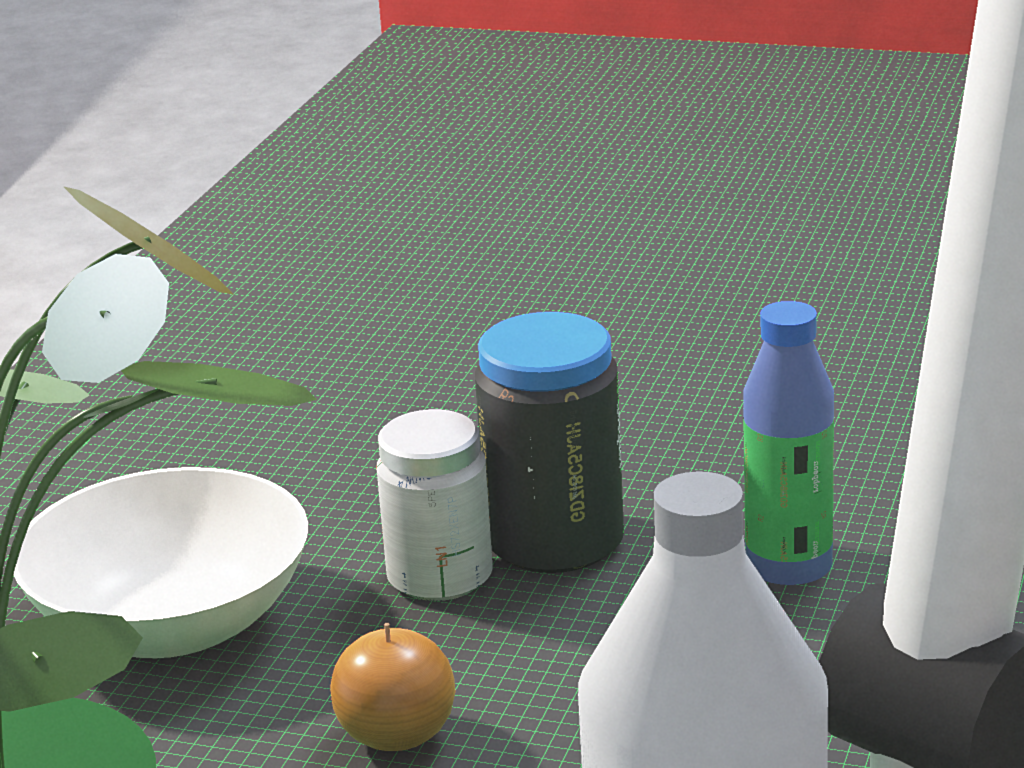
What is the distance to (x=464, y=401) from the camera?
153.5cm

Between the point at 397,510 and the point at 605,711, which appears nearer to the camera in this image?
the point at 605,711

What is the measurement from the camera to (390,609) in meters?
1.314

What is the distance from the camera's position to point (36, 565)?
130.7cm

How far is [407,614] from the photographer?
1.309 metres

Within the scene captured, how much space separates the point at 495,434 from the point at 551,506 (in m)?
0.052

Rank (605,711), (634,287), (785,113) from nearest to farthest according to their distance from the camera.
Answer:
1. (605,711)
2. (634,287)
3. (785,113)

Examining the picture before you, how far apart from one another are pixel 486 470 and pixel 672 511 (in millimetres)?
553

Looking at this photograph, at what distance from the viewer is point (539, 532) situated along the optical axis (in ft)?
4.334

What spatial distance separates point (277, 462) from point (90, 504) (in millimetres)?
159

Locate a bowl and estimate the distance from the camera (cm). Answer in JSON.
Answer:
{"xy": [166, 554], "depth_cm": 135.8}

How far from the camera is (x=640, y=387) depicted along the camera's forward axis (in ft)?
5.050

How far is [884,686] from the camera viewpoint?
1.002m

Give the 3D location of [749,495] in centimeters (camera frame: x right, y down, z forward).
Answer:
(13.3, 6.2, 130.5)

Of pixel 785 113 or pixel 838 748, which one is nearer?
pixel 838 748

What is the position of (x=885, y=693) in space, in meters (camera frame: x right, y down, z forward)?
(0.160, 0.133, 1.001)

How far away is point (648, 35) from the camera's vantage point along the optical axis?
7.103ft

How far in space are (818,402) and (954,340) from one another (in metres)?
0.309
